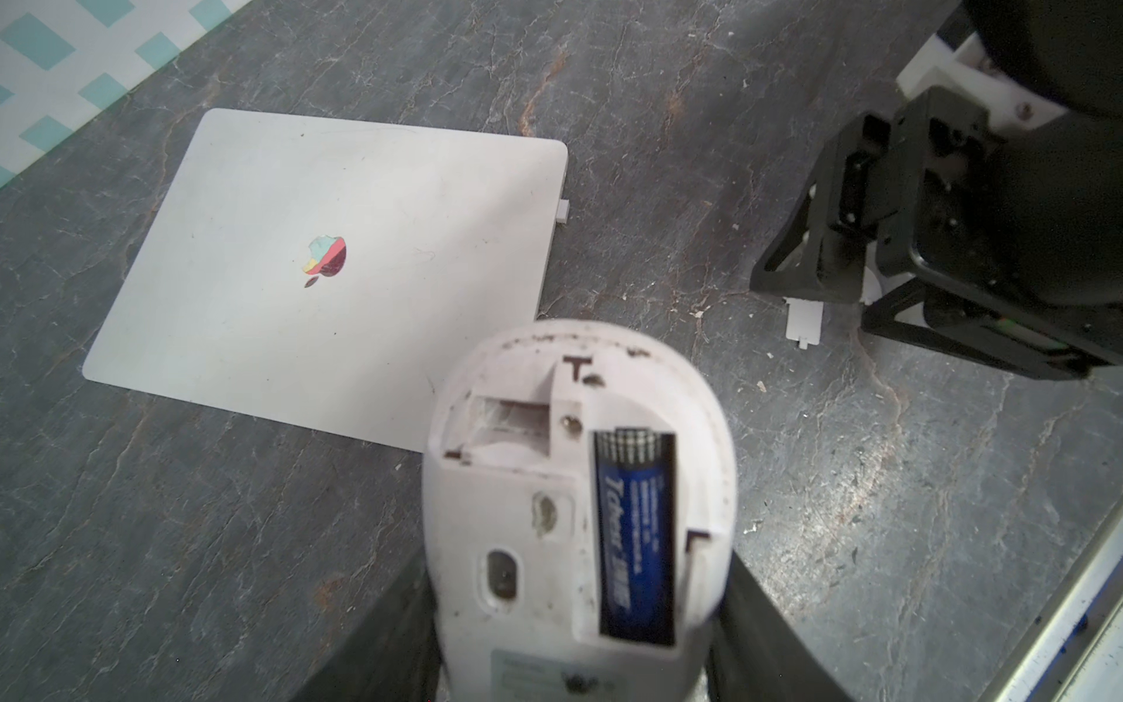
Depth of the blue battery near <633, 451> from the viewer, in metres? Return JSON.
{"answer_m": 0.067}
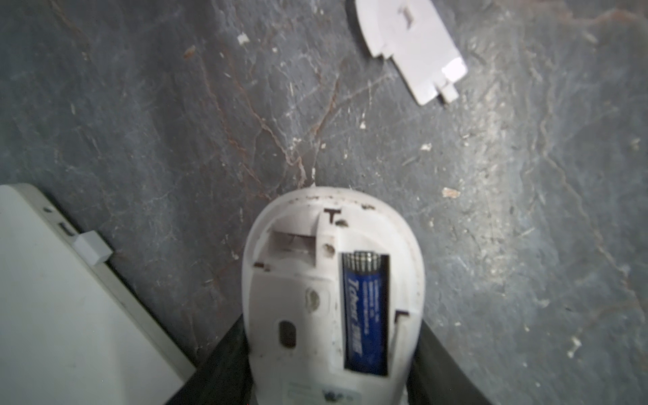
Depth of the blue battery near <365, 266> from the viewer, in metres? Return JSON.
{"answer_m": 0.069}
